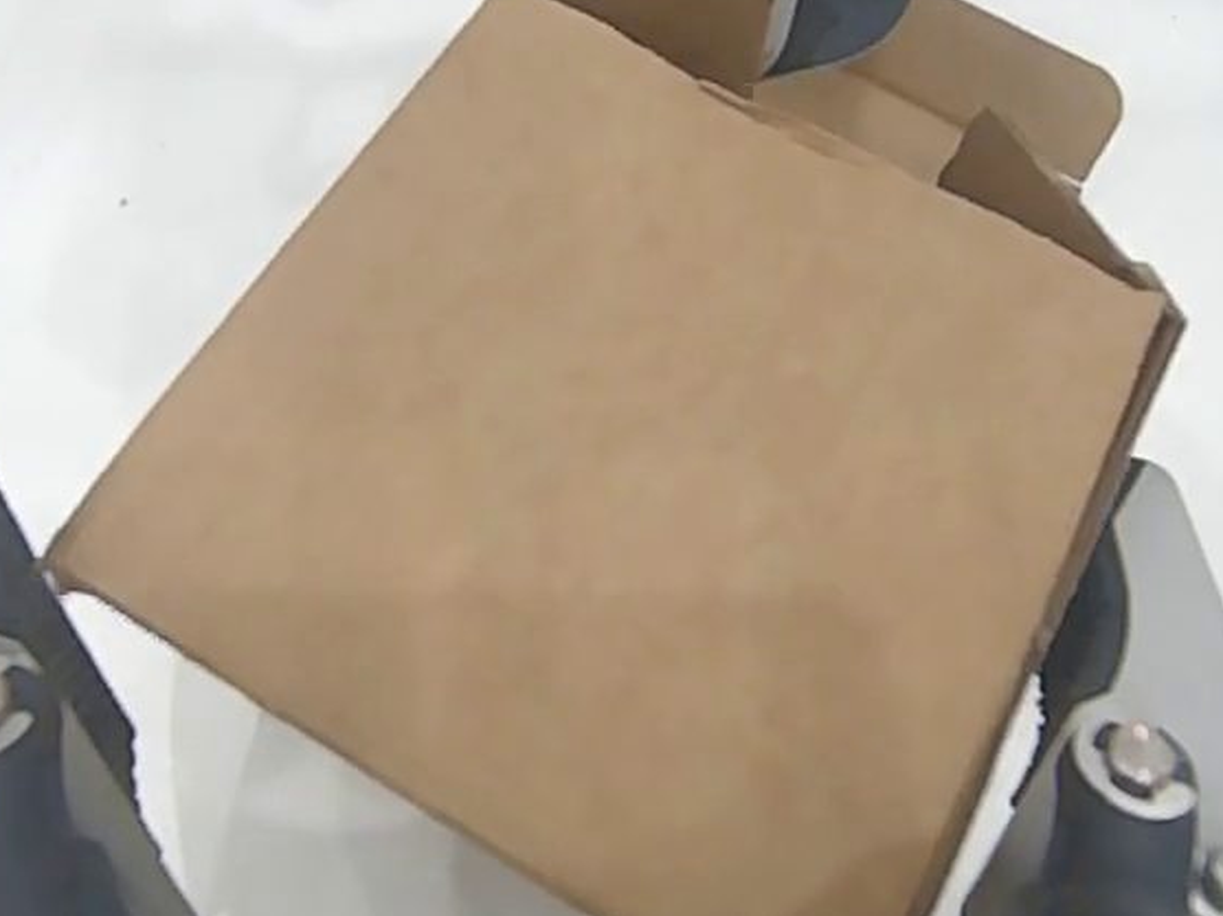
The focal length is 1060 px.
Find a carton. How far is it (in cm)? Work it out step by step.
Pixel: (640, 475)
Endpoints: (342, 176), (1051, 624)
Size in the image = √((1051 − 342)² + (624 − 176)²) = 839 px
Physical size ≈ 8.4 cm
Depth = focal length × physical size / size in the image = 1060 × 8.4 / 839 = 10.6 cm
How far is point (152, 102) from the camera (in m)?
0.21
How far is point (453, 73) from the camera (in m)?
0.12
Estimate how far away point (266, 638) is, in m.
0.09
